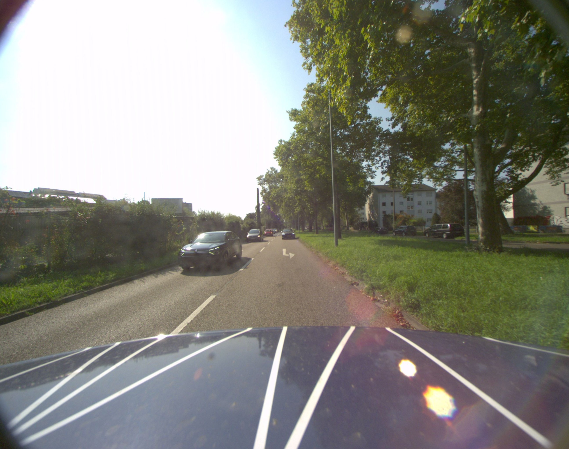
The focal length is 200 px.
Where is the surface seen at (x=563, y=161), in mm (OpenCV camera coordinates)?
(26560, -6194, 19075)

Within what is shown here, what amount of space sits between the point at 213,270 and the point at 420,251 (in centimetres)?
910

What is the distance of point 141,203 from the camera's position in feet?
33.1

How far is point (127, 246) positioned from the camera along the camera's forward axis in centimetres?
925

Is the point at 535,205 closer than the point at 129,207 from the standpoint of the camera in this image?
No

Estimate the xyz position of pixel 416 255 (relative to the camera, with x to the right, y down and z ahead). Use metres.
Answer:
(5.13, 1.14, 7.82)

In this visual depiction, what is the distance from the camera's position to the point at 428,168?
2728 centimetres

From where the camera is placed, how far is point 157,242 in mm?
10819

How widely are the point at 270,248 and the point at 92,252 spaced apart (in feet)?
33.8

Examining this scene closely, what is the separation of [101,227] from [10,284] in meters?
3.26

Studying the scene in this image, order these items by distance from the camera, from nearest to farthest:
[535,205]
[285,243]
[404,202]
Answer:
1. [285,243]
2. [535,205]
3. [404,202]

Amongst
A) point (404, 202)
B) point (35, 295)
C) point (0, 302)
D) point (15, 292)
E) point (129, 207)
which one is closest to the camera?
point (0, 302)

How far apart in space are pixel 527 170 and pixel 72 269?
125ft

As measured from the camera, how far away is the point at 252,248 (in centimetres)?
1729

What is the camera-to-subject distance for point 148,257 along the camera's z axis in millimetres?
10546

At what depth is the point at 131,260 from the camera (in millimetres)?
9855

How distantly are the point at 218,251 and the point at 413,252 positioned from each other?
8.21 meters

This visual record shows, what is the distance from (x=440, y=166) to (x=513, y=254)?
19873mm

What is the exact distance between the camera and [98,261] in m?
7.81

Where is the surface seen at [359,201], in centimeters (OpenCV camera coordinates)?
(2229, -774, 6074)

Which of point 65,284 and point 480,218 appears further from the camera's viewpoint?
point 480,218

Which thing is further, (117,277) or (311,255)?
(311,255)

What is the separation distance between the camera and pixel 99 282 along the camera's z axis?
596 centimetres
